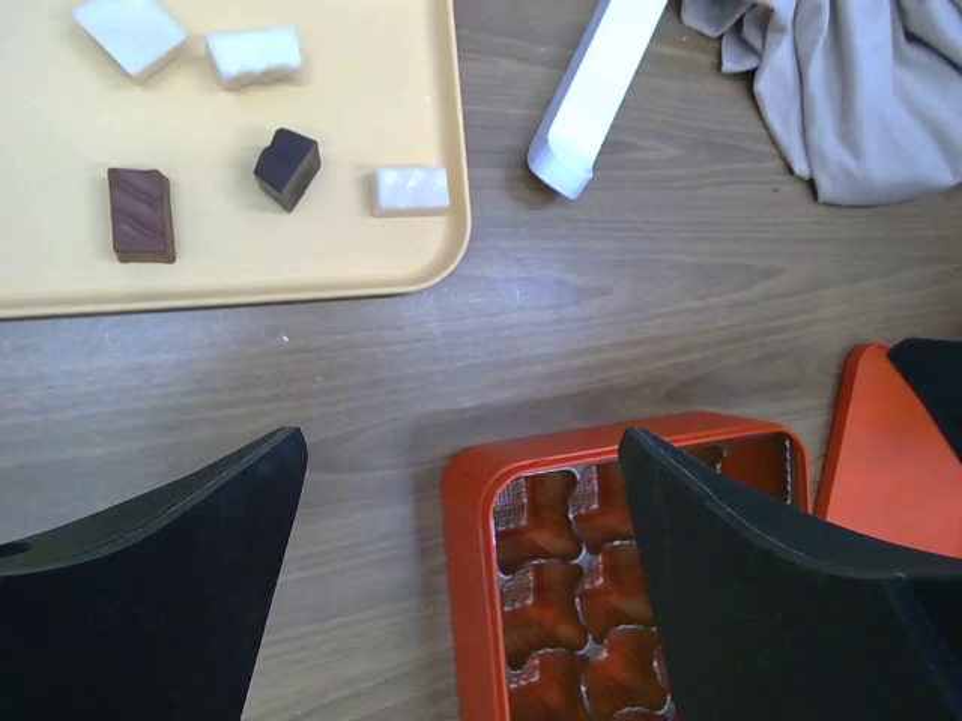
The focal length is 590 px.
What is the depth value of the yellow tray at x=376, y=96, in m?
0.273 metres

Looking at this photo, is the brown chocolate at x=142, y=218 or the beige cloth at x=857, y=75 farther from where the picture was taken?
The beige cloth

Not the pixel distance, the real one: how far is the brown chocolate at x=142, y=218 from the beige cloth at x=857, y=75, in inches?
15.5 inches

